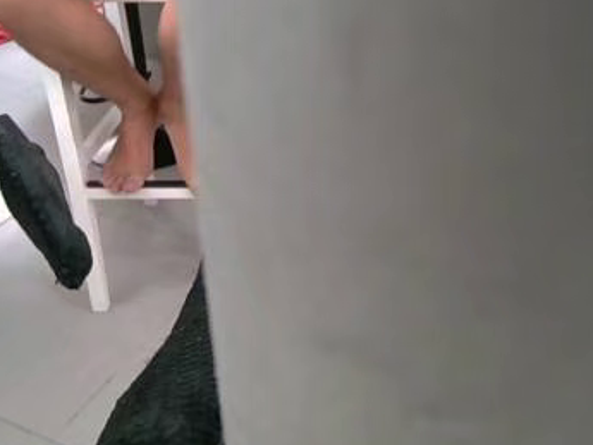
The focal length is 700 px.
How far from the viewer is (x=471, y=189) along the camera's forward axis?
0.046m

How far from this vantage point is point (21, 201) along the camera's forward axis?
0.267 metres

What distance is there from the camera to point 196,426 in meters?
0.068

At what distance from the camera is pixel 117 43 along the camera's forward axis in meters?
1.059

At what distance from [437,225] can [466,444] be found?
1.8 centimetres

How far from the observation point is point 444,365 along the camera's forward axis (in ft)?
0.167

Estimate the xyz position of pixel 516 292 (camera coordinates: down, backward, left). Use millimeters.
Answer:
(5, -48, -15)

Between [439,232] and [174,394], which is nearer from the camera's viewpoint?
[439,232]

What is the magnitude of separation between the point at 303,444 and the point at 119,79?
1086mm

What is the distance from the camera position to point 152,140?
120.1cm

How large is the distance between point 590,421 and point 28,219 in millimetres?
248

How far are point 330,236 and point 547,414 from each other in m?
0.021

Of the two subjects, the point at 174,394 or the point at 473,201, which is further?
the point at 174,394

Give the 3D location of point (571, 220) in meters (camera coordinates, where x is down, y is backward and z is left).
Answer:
(0.000, -0.045, -0.018)

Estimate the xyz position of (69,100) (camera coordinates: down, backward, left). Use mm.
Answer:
(-190, -1096, 351)

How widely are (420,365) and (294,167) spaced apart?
17 millimetres

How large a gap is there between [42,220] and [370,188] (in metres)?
0.237

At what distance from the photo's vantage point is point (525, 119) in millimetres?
44

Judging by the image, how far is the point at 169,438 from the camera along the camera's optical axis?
68mm

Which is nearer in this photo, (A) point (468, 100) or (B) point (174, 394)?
(A) point (468, 100)

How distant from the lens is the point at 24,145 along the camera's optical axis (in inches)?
10.79
